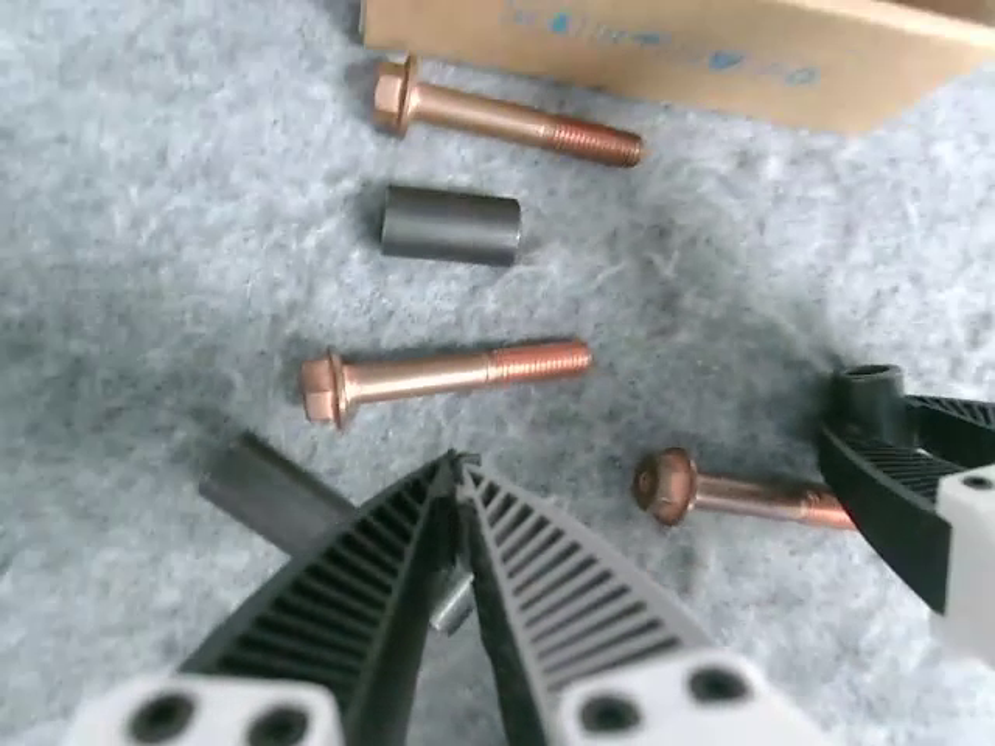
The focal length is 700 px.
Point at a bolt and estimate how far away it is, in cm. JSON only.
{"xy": [443, 375], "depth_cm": 17.0}
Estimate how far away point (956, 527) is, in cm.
13.0
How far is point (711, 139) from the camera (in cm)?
19.7
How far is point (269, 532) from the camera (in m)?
0.156
